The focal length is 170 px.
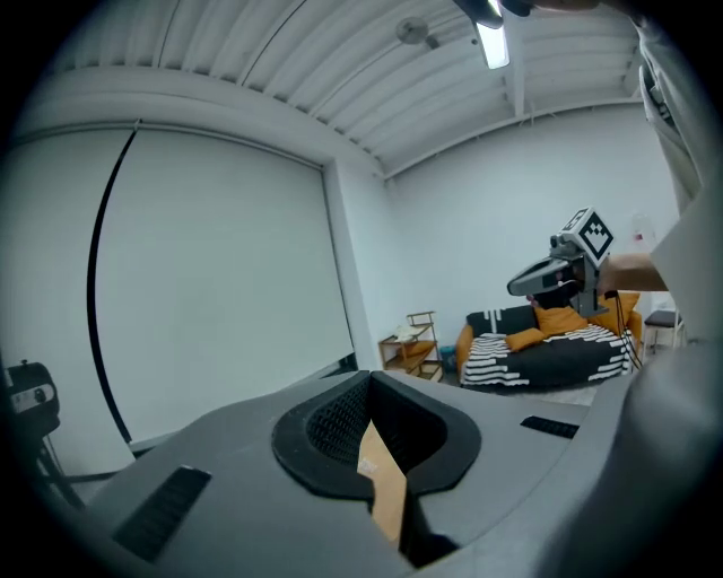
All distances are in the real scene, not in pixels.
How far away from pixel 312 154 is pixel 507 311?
2.599m

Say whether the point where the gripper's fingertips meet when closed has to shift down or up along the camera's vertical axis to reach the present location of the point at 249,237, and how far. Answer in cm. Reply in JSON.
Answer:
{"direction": "up", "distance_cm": 39.1}

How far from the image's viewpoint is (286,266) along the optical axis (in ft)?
3.914

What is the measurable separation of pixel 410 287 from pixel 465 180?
1520mm

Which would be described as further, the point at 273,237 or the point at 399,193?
the point at 399,193

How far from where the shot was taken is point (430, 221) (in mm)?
2000

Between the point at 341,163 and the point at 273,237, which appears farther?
the point at 341,163

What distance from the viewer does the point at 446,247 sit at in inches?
75.66

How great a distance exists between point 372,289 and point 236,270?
1.097 metres

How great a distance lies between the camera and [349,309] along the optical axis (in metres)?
1.554

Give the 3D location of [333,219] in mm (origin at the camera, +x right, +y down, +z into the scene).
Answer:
(-305, -664, 1582)

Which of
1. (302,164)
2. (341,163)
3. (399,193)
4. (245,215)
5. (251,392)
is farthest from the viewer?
(399,193)

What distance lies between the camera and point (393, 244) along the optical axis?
2.068 m

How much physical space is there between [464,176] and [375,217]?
122.4cm

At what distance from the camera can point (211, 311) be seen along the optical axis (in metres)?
0.766

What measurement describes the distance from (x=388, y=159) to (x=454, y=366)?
2796mm

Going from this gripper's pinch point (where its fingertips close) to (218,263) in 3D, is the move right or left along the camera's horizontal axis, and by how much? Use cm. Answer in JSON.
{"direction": "left", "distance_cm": 88.3}

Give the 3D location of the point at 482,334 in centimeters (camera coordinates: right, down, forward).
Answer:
(131.0, 52.7, 164.7)

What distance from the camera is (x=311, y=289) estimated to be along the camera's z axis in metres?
1.326

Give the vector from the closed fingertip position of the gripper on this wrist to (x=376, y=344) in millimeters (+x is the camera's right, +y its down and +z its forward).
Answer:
(96, 462, 1374)

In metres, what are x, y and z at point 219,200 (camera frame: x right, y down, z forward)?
(-0.962, -0.579, 0.853)

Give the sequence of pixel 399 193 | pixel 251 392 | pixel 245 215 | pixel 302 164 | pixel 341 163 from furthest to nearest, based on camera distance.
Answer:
pixel 399 193 > pixel 341 163 > pixel 302 164 > pixel 245 215 > pixel 251 392

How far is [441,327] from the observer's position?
80.03 inches

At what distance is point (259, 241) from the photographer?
105.5 cm

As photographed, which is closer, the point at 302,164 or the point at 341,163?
the point at 302,164

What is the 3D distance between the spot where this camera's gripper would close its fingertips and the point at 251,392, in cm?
116.2

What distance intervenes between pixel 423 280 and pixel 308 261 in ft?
4.708
